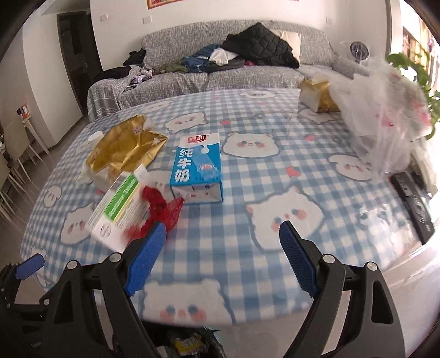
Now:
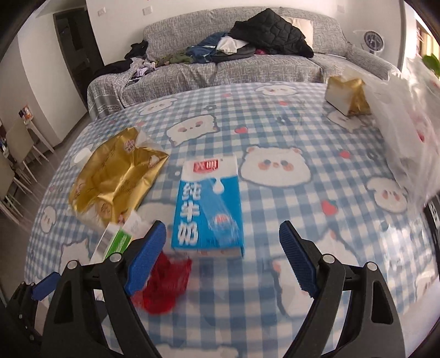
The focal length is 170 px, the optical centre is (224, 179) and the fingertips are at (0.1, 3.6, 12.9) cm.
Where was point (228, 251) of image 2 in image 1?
[211, 189]
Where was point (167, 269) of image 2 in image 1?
[163, 208]
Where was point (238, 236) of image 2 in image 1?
[217, 175]
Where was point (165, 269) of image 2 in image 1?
[161, 208]
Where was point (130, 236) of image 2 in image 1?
[138, 181]
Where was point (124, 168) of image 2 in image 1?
[132, 146]
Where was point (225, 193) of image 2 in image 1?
[210, 153]
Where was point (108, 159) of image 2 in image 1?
[121, 136]
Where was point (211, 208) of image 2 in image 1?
[200, 161]
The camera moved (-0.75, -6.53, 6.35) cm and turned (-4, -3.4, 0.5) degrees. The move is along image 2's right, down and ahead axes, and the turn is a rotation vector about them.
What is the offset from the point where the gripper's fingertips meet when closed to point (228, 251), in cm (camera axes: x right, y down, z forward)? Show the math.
In image 1: (211, 189)
Lens distortion: small
Without the rotation = (211, 189) rotated by (4, 3.4, -0.5) degrees = (221, 177)
Disparity in y = 177 - 251 = -74 px
Pixels from centre = 177 - 179 = -2 px
Depth = (focal length * move down - pixels from centre * move ahead) / disparity = (170 * (-6.53) - (-2) * 6.35) / (-74) = (-1110.1 - (-12.7)) / (-74) = -1097.4 / (-74) = 14.8 cm
Right of the camera ~ 0.4 cm
Down from the camera ~ 6.7 cm
Offset = (right, down, depth) - fingertips = (0.4, 6.7, 14.8) - (0.1, 3.6, 12.9) = (0.3, 3.1, 1.9) cm
If I closed now, would that point be between the fingertips? no
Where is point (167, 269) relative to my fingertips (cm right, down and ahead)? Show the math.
In image 1: (163, 208)
Lens distortion: too large to triangulate
Depth ~ 13.9 cm
Right of the camera ~ -5.4 cm
Down from the camera ~ 8.6 cm
Offset = (right, down, depth) - fingertips = (-5.4, 8.6, 13.9) - (0.1, 3.6, 12.9) = (-5.5, 5.0, 1.0) cm
If I closed now, would that point be between the fingertips? no
